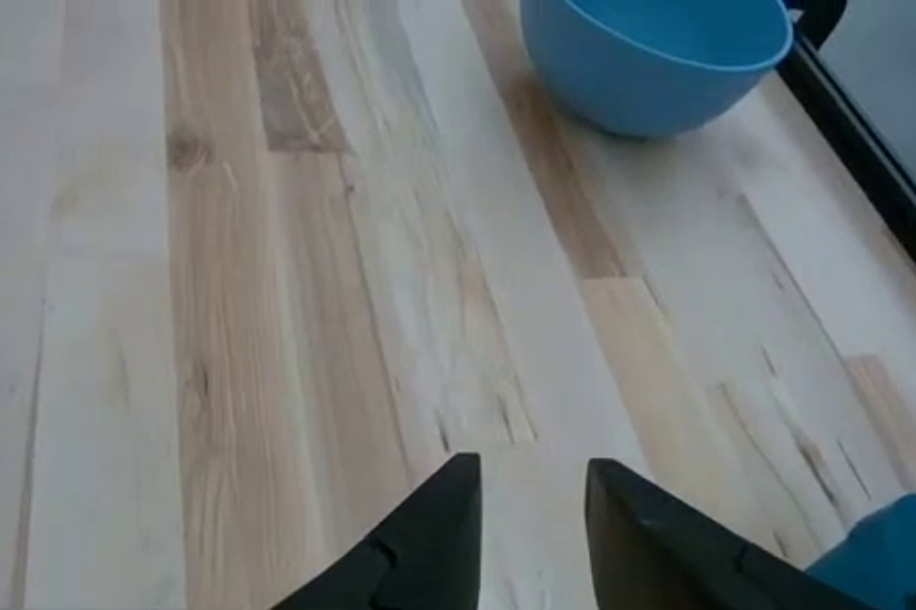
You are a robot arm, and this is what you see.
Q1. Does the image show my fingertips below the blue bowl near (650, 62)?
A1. yes

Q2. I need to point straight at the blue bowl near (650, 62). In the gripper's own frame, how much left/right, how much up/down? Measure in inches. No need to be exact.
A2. 3 inches right, then 3 inches up

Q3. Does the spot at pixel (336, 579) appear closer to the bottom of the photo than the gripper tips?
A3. yes

